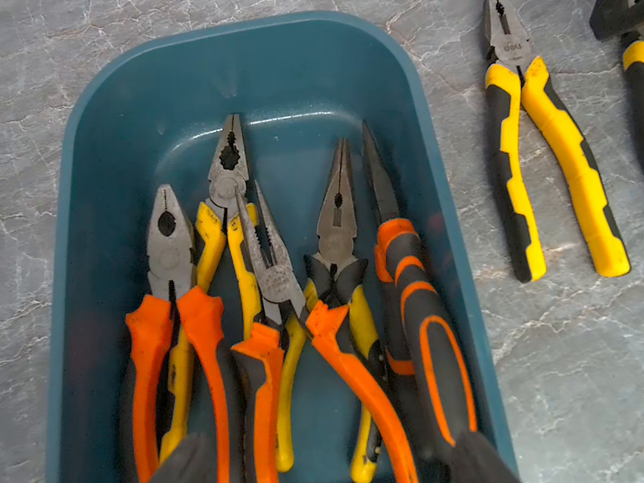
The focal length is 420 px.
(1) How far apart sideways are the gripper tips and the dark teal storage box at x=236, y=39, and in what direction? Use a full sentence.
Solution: The arm's lateral step to align the jaws with the dark teal storage box at x=236, y=39 is 4.2 centimetres left.
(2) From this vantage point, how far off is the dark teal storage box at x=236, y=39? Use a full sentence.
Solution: Seen from the camera, the dark teal storage box at x=236, y=39 lies at a depth of 20.9 centimetres.
